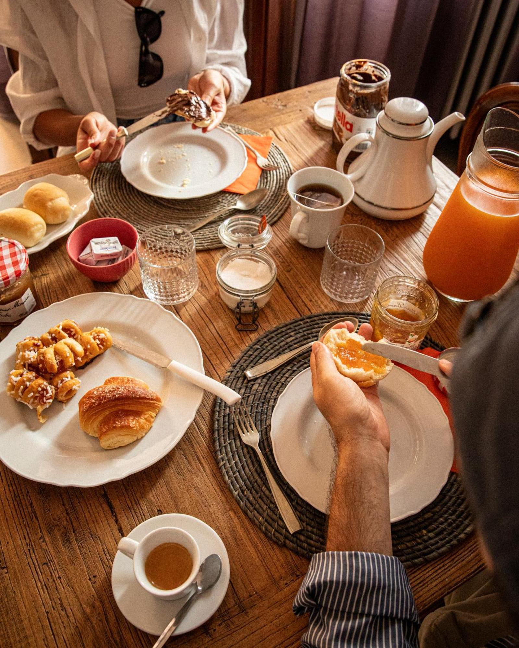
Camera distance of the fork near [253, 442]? About 34.5 in
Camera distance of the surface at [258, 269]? About 41.1 in
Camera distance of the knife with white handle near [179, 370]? About 36.4 in
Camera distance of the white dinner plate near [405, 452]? About 34.6 in
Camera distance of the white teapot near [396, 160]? About 42.9 in
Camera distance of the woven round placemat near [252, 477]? About 33.7 in
